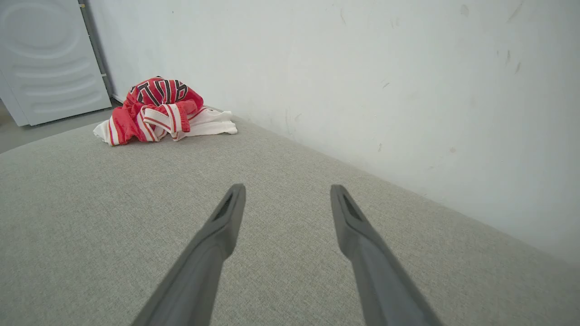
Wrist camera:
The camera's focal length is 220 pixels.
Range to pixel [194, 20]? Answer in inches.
27 in

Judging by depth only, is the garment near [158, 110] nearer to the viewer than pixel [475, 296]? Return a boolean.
false

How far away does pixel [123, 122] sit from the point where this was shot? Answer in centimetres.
37 cm

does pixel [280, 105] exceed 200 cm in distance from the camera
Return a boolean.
false

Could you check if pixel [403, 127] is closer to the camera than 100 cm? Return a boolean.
true

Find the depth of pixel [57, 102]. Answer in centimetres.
125 cm

